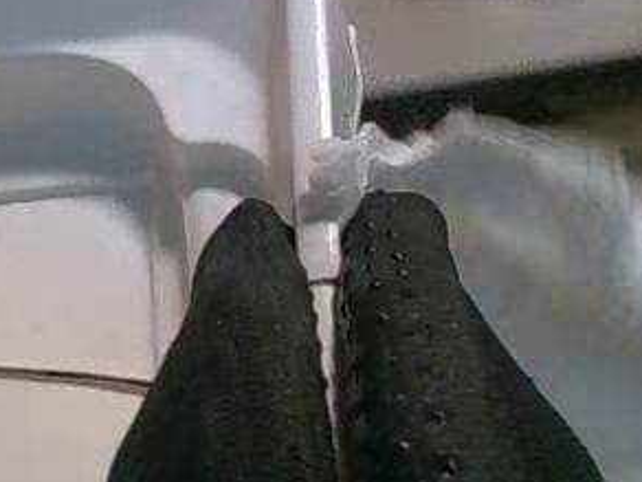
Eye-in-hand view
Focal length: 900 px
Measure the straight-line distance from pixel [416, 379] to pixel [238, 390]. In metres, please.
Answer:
0.013
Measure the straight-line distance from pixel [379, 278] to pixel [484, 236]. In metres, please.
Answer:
0.034
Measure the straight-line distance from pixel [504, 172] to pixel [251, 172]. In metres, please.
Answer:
0.031
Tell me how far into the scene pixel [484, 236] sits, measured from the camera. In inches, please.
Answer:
4.2
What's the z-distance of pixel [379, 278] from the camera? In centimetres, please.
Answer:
7.6
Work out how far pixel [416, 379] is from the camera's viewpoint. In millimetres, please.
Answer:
66
